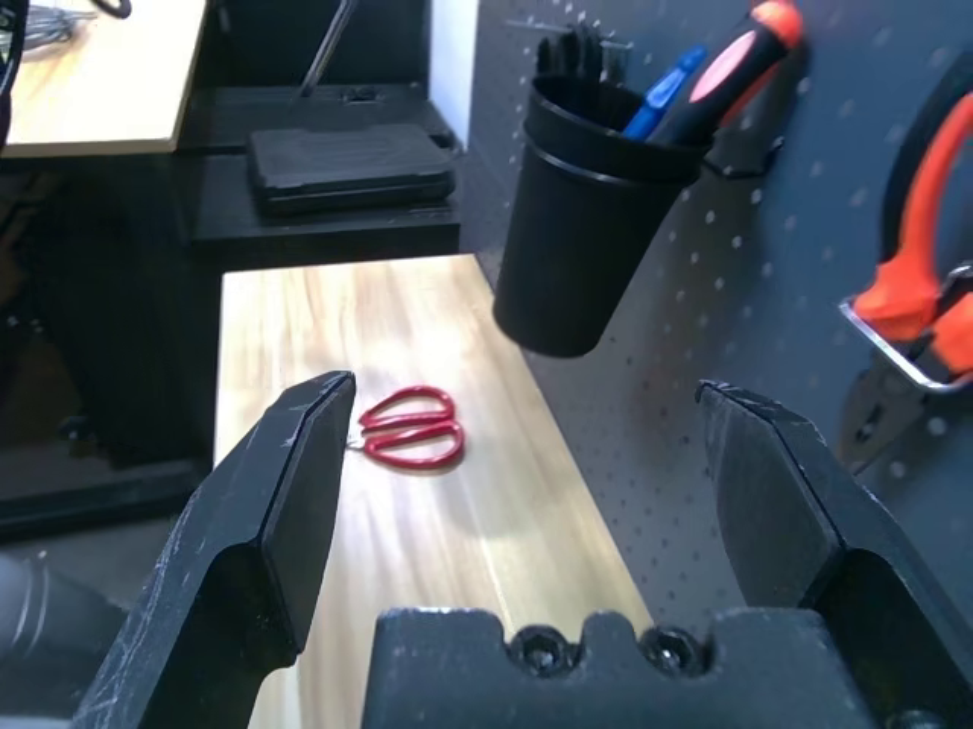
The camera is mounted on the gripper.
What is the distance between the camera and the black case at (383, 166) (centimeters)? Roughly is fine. around 103 cm
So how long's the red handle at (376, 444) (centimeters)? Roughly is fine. around 8 cm
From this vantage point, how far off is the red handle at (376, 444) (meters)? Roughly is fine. around 0.51 m
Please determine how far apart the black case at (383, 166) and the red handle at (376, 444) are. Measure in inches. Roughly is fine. around 26 in
